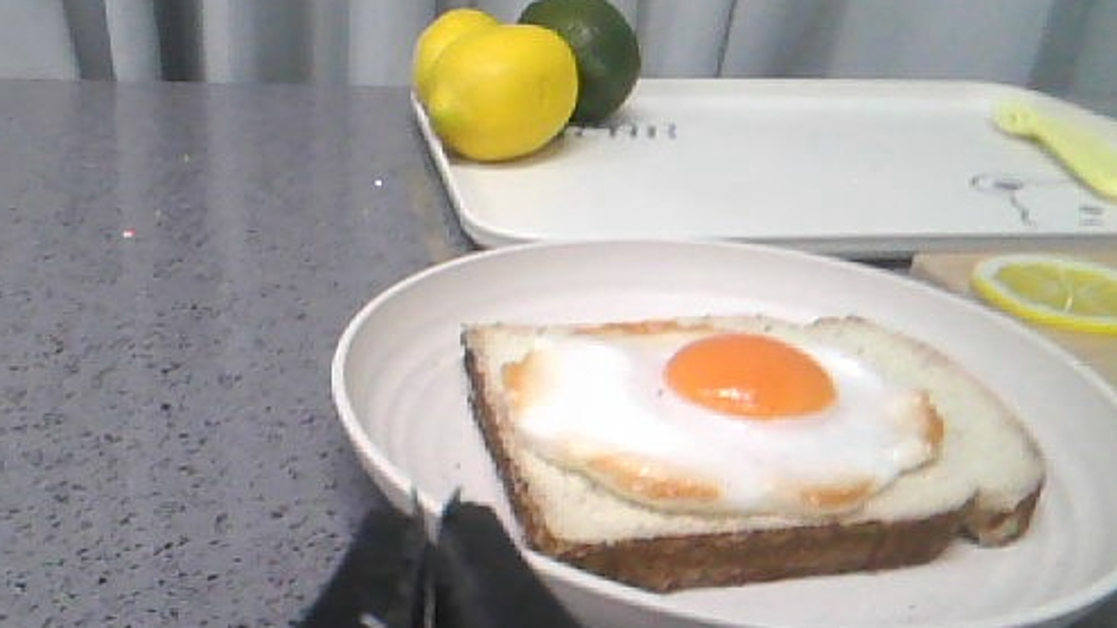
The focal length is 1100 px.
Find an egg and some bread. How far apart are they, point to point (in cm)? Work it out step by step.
Egg: at (707, 421), depth ≈ 26.3 cm
Bread: at (978, 493), depth ≈ 25.5 cm
Offset across the image ≈ 6.1 cm
Depth offset = 26.3 - 25.5 = 0.8 cm
Straight-line distance = √(offset across the image² + depth offset²) = √(6.1² + 0.8²) = 6.2 cm
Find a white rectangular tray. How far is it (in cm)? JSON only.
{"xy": [854, 168], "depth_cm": 54.5}
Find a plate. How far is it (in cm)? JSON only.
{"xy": [1093, 527], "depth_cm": 25.2}
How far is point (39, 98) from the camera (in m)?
0.635
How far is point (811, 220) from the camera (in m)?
0.475
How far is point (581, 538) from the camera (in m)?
0.232
